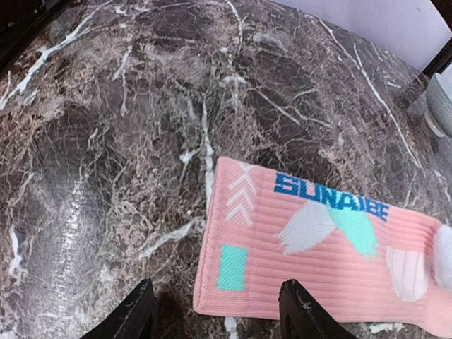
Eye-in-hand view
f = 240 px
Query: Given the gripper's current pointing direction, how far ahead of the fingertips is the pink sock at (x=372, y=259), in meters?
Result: 0.033
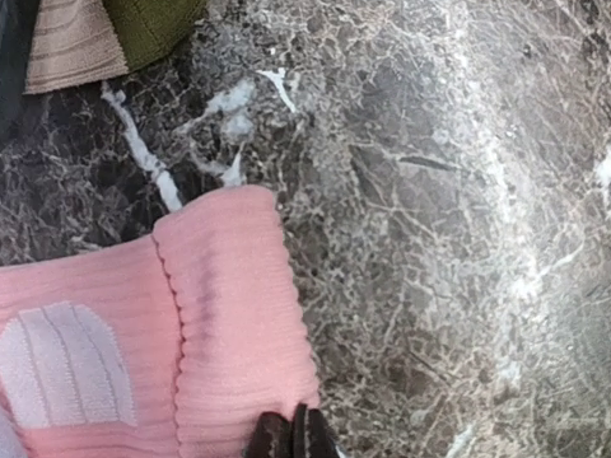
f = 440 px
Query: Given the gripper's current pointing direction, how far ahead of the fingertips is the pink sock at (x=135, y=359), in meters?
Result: 0.020
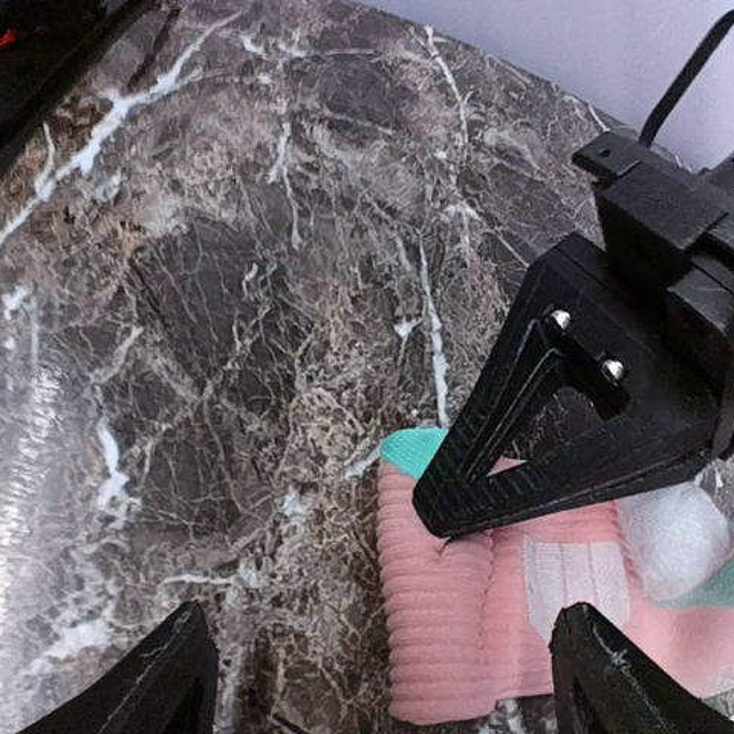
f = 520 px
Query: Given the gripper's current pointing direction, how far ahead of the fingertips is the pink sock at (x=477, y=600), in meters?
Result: 0.034
